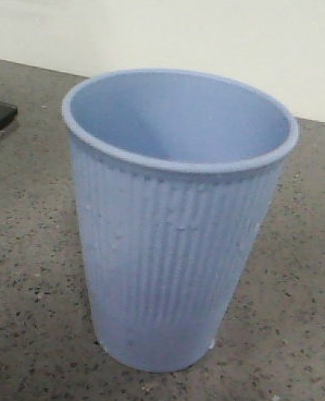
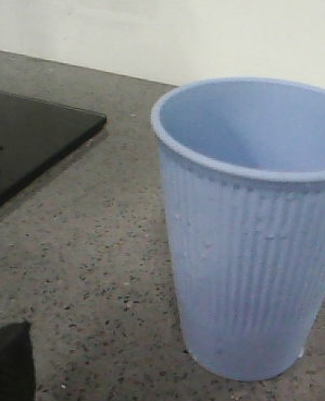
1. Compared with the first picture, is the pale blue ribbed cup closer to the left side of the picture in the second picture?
no
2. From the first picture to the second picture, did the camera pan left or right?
left
